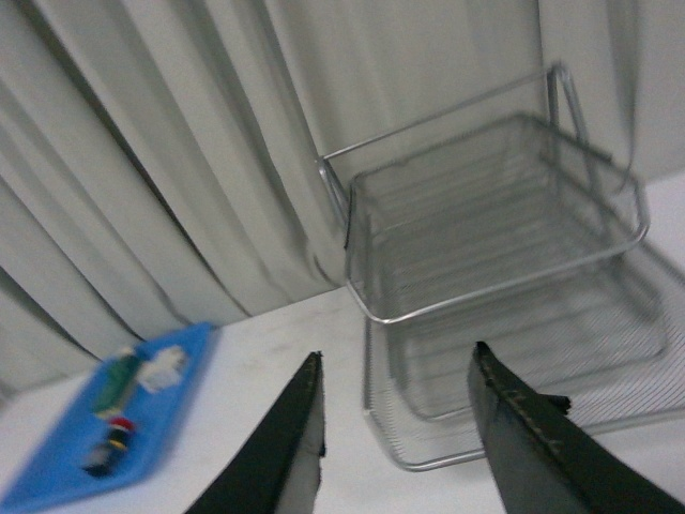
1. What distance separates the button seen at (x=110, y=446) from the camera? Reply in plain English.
The range from the camera to the button seen at (x=110, y=446) is 0.585m.
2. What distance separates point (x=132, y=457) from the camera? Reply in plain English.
The range from the camera to point (x=132, y=457) is 0.582m.
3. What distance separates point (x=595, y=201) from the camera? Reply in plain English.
The range from the camera to point (x=595, y=201) is 0.424m.
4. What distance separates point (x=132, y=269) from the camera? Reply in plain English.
The range from the camera to point (x=132, y=269) is 0.758m.
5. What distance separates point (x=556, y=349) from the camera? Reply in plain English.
The range from the camera to point (x=556, y=349) is 0.451m.
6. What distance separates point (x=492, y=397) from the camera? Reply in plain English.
The range from the camera to point (x=492, y=397) is 0.084m.
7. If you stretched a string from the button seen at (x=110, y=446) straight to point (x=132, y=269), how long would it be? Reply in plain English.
The real-world distance between the button seen at (x=110, y=446) and point (x=132, y=269) is approximately 0.302m.
